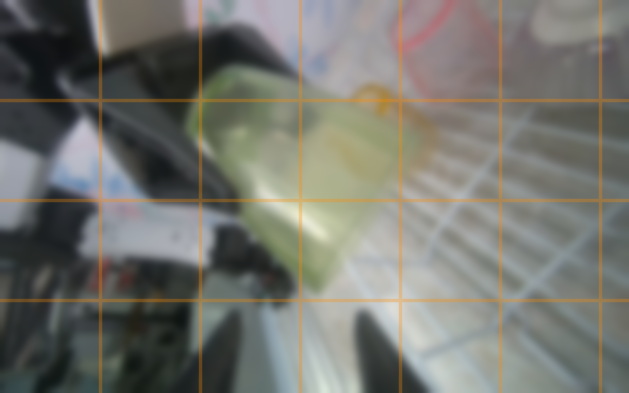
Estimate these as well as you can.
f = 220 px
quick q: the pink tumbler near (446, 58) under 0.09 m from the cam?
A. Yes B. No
B.
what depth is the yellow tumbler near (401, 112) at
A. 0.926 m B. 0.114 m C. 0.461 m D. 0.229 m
D.
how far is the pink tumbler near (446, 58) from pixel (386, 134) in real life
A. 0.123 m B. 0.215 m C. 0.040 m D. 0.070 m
B.
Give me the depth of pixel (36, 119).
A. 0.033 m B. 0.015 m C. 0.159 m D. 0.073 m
C.
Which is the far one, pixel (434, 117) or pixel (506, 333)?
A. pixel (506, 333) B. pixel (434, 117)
B.
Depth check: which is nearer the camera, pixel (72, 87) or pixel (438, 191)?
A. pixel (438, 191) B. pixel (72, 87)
B.
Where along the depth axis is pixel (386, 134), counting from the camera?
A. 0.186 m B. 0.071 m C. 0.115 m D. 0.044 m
B.
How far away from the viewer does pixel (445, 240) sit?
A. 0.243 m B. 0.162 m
A.
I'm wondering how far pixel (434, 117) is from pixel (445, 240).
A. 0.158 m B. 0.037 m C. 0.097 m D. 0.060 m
A.
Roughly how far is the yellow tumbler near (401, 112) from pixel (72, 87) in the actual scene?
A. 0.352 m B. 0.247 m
B.
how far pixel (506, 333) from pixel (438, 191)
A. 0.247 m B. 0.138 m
B.
